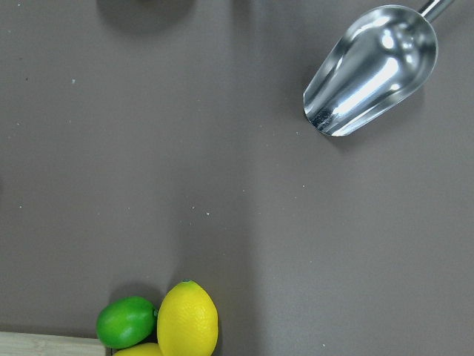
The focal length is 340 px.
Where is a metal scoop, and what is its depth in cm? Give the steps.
Location: (382, 59)
Edges: (348, 28), (413, 92)
Size in the image = √((413 - 348)² + (92 - 28)²) = 91 px
Actual size ≈ 9.7 cm
Distance = focal length × actual size / size in the image = 340 × 9.7 / 91 = 36.2 cm
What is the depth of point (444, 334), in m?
0.375
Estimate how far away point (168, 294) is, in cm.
38.4
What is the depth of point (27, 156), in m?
0.452
